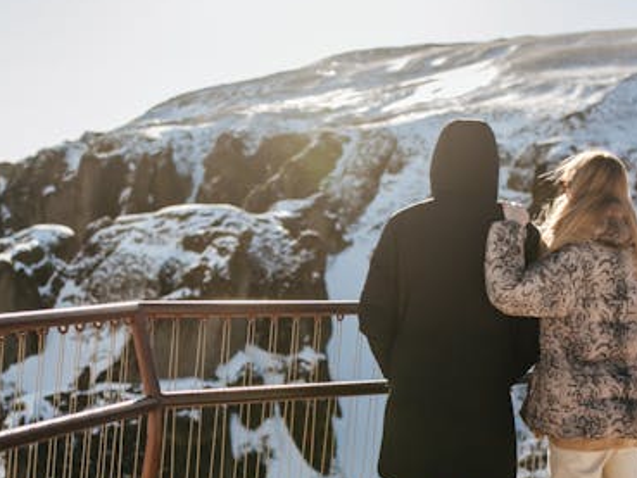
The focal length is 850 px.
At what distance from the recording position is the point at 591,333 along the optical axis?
10.3 feet

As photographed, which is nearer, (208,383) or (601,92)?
(208,383)

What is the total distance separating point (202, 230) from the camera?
57.5ft

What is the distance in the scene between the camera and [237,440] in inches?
651

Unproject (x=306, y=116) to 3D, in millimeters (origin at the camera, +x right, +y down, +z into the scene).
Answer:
(-680, -6942, 48943)

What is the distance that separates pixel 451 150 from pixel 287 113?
164ft

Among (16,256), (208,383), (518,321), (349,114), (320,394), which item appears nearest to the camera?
(518,321)

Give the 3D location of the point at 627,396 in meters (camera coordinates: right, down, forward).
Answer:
(1.16, 0.59, 3.14)

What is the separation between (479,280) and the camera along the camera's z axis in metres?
3.27

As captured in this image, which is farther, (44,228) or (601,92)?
(601,92)

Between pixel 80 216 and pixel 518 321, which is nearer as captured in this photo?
pixel 518 321

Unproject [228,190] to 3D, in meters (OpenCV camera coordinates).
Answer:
(-3.24, -1.73, 30.88)

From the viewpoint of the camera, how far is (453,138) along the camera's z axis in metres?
3.30

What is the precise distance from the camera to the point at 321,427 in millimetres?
16349

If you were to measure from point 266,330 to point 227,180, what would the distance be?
15849 mm

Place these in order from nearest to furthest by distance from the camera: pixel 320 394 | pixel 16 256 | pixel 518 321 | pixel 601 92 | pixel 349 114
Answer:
pixel 518 321 < pixel 320 394 < pixel 16 256 < pixel 601 92 < pixel 349 114

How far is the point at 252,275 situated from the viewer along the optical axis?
55.4 feet

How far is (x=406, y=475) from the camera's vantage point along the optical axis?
10.9ft

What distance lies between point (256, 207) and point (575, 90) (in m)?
16.6

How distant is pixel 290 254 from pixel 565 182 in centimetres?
1416

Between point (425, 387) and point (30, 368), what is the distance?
53.1 feet

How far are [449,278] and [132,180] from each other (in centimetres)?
3182

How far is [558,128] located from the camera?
26.6m
